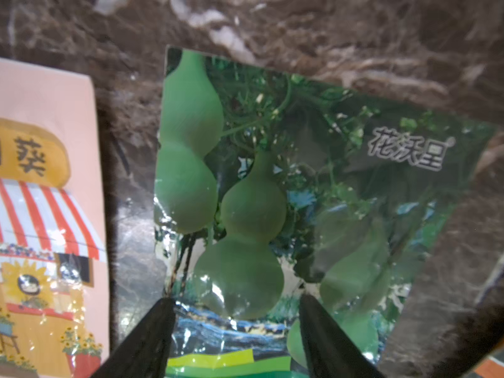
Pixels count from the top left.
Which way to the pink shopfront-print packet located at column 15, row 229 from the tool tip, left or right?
Left

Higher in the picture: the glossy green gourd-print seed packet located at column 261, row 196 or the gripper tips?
The glossy green gourd-print seed packet located at column 261, row 196

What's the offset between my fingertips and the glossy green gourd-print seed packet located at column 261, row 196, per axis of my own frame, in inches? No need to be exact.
0 inches right, 2 inches up, 0 inches forward

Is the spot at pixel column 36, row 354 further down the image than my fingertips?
Yes

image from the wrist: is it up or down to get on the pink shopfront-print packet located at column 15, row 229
Up

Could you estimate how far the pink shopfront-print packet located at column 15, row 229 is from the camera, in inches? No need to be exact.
~4 inches

